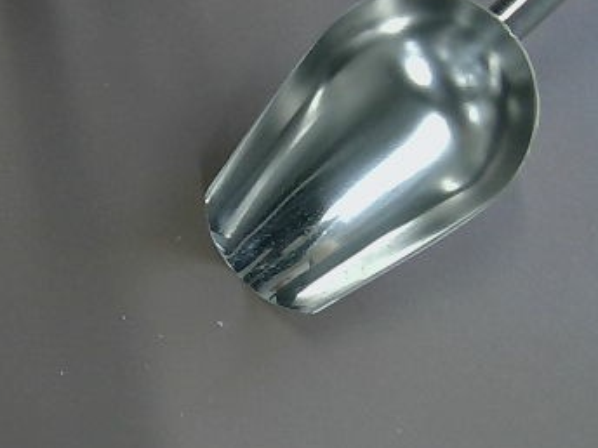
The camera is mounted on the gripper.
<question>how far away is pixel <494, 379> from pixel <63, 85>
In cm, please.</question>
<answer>around 23 cm</answer>
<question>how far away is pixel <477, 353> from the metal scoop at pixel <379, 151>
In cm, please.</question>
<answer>around 10 cm</answer>
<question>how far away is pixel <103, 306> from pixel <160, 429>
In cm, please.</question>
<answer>around 6 cm</answer>
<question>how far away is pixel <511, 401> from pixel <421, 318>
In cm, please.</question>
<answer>around 5 cm</answer>
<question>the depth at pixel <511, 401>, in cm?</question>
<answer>around 36 cm</answer>
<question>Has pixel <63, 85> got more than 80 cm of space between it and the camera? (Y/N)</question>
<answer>N</answer>
